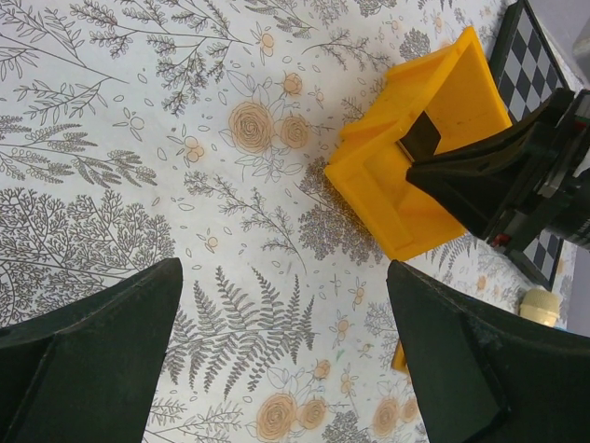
> The spot at pixel (489, 291) or the spot at pixel (137, 99), which one's closer? Tell me briefly.
The spot at pixel (137, 99), by the look of it.
> Could you tell me how far apart the spot at pixel (137, 99) and the spot at pixel (136, 322) really are? Tell me briefly.
Roughly 17.6 centimetres in a straight line.
> How much extra depth does the spot at pixel (284, 355) have over the spot at pixel (136, 322)? Answer in a sentence.
The spot at pixel (284, 355) sits 20.1 centimetres further back.
> Need depth of the spot at pixel (583, 327) from the camera. Answer in a sentence.
The spot at pixel (583, 327) sits about 70.5 centimetres away.
> Give me the direct distance from the spot at pixel (46, 334) to the spot at pixel (489, 291). Tell me briefly.
Roughly 54.8 centimetres in a straight line.
